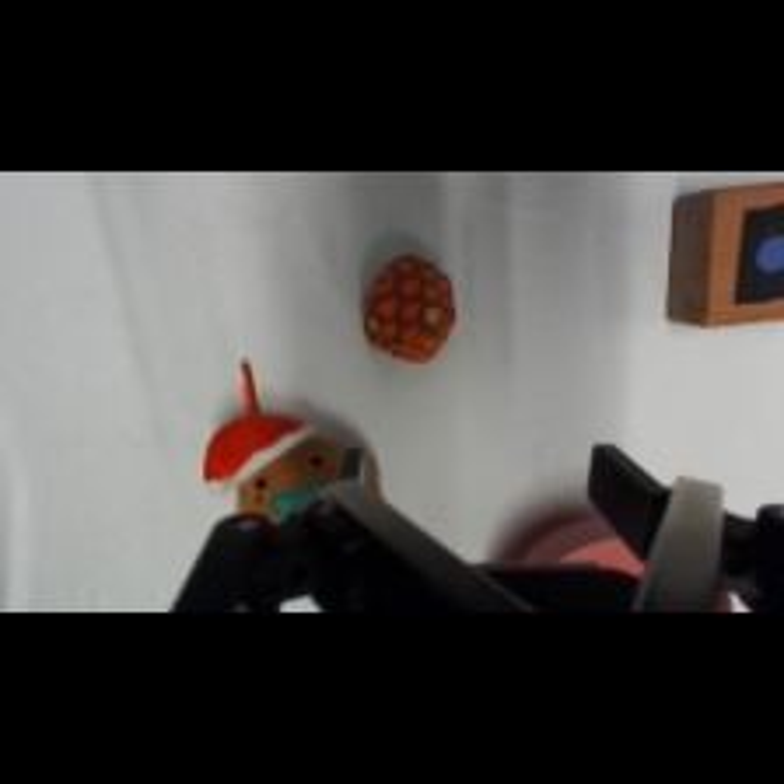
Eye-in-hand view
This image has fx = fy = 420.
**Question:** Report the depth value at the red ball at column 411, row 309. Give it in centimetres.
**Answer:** 25.9

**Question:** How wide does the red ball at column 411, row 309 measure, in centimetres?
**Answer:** 5.7

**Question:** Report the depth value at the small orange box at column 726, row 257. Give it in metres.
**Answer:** 0.277

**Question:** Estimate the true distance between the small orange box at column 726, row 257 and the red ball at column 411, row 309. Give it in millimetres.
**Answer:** 212

